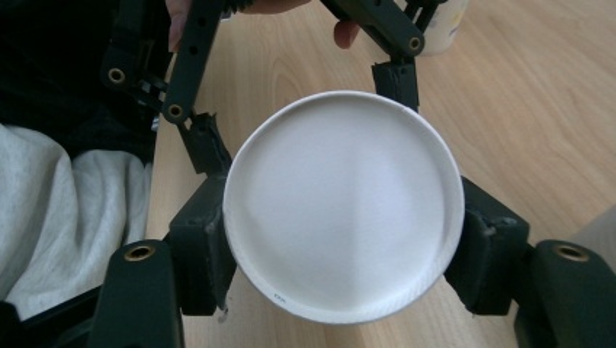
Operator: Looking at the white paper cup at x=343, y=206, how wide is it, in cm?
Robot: 5.6 cm
